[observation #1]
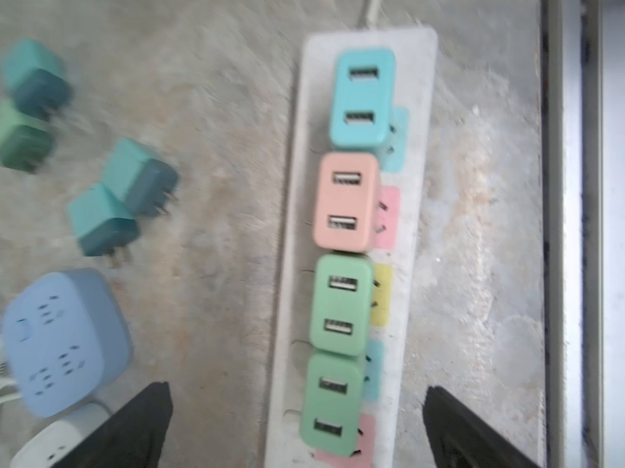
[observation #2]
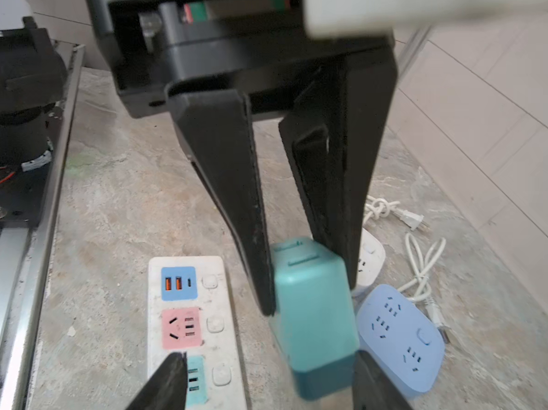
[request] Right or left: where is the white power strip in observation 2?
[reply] Left
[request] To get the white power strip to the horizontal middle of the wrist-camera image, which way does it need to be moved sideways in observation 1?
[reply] Left
